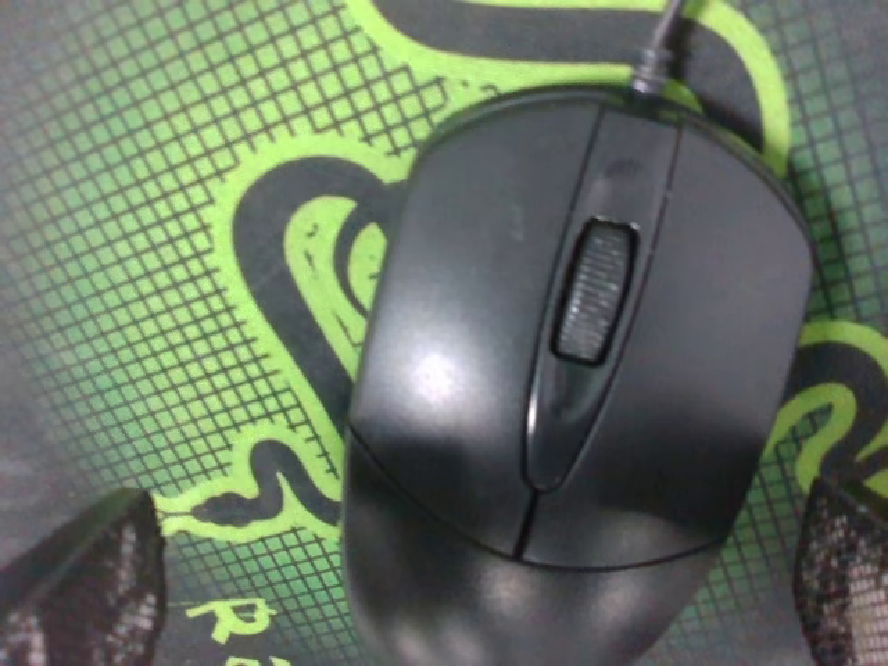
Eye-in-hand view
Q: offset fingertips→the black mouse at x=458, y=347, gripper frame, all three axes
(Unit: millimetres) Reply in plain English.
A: Roughly 1 millimetre to the left, 27 millimetres up and 7 millimetres forward.
